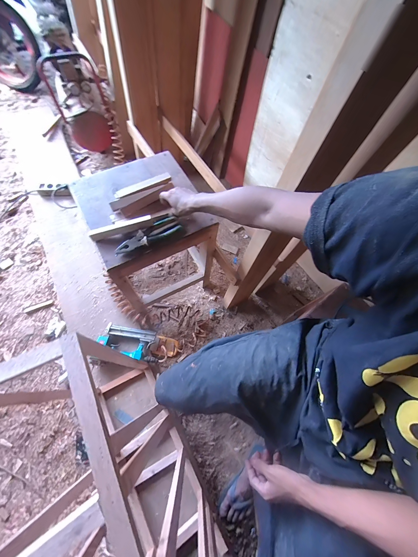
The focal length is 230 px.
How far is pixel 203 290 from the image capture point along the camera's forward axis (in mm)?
1131

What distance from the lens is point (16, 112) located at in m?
1.637

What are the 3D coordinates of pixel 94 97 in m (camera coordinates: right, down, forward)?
(-0.625, -0.988, 1.265)

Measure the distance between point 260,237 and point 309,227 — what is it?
0.323m

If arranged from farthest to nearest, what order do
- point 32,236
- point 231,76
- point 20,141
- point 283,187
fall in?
1. point 20,141
2. point 32,236
3. point 231,76
4. point 283,187

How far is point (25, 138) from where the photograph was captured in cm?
147.1

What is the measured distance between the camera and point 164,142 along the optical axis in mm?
1223

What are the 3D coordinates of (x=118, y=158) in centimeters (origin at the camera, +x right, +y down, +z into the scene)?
(-49.8, -66.2, 127.4)

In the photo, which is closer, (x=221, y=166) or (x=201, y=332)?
(x=201, y=332)

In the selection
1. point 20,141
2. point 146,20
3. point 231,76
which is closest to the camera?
point 146,20

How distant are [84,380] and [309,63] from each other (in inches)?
36.60

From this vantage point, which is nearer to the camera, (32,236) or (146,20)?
(146,20)

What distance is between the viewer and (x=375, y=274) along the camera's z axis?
0.213 meters

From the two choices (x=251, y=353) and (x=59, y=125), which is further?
(x=59, y=125)

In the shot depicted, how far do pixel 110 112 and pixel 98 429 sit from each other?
4.865 feet

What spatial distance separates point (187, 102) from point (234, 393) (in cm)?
145.7

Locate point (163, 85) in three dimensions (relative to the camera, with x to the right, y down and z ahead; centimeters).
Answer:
(-20.5, -87.3, 104.7)

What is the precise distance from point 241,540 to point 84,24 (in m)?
2.621

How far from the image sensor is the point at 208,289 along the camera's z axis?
1131 millimetres

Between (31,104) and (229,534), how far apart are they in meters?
2.650

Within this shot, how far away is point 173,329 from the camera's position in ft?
3.436

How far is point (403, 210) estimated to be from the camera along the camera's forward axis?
0.616 ft

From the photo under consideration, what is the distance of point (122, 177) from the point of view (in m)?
0.742
